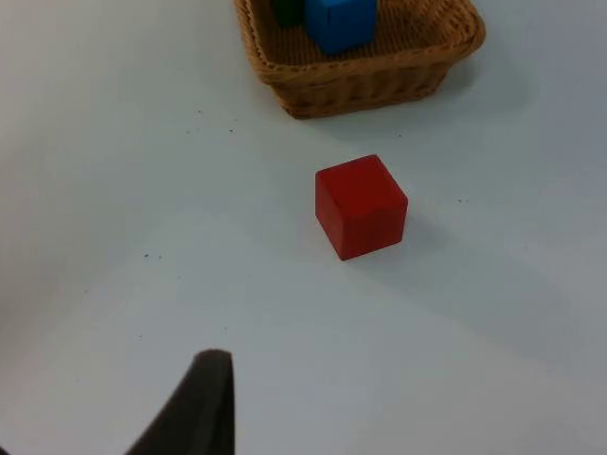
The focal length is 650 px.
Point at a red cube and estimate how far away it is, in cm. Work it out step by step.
Pixel: (362, 202)
Edge pixels: (347, 163), (375, 248)
Apparent span = sqrt((375 - 347)**2 + (248 - 163)**2) = 89 px
Real span ~ 6.6 cm
Depth = focal length * real span / apparent span = 650 * 6.6 / 89 = 48.2 cm
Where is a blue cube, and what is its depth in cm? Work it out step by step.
Pixel: (340, 19)
Edge pixels: (305, 22), (377, 1)
Apparent span = sqrt((377 - 305)**2 + (22 - 1)**2) = 75 px
Real span ~ 7.1 cm
Depth = focal length * real span / apparent span = 650 * 7.1 / 75 = 61.5 cm
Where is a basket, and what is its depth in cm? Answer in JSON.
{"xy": [431, 27], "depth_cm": 60.7}
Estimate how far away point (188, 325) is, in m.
0.45
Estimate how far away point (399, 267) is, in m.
0.47
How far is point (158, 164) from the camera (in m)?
0.55
